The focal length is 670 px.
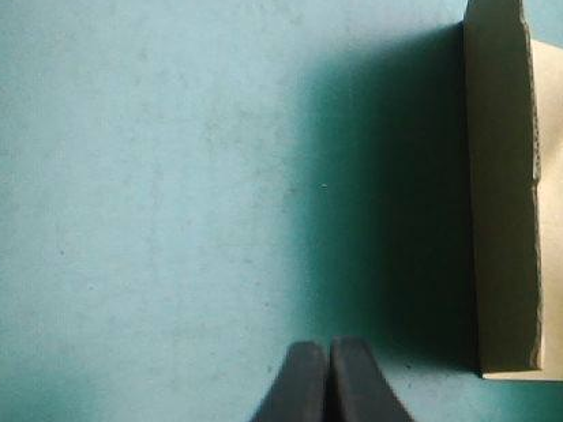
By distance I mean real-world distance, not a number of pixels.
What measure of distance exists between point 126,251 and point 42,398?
5.7 centimetres

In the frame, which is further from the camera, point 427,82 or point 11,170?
point 427,82

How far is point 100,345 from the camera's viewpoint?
0.24m

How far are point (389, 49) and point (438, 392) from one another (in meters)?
0.17

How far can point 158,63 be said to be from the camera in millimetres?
277

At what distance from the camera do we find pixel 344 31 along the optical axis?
0.32 meters

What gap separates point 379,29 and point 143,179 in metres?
0.15

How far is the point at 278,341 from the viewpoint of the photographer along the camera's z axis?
0.883ft

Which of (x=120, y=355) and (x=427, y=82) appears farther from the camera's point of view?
(x=427, y=82)

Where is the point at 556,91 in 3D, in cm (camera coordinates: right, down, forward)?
(15.5, -6.7, 37.4)

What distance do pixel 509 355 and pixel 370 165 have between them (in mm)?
104

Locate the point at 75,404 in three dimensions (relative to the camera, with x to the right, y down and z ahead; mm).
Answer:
(-69, 65, 232)

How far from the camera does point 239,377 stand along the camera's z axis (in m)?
0.26

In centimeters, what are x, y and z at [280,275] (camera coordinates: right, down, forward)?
(-0.1, 2.7, 27.7)

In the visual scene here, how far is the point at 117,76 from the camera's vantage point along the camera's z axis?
0.27 m

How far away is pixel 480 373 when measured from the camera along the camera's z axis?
30.7cm

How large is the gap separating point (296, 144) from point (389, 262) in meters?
0.07

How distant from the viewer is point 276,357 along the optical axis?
0.27 metres

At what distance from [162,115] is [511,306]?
0.16 m

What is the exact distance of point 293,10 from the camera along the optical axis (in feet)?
1.03
